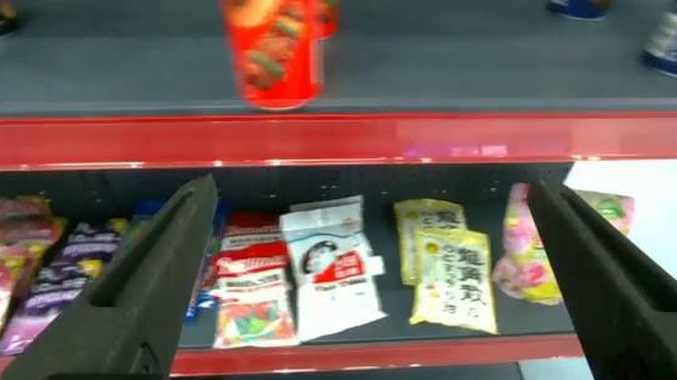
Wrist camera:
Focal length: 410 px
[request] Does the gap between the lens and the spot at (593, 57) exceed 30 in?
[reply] no
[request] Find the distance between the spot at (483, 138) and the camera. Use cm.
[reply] 34.1
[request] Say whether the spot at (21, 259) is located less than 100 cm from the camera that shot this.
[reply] yes
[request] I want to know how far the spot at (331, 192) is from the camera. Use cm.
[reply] 82.9
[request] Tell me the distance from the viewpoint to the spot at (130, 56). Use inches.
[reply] 15.8
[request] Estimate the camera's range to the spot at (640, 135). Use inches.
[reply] 13.9
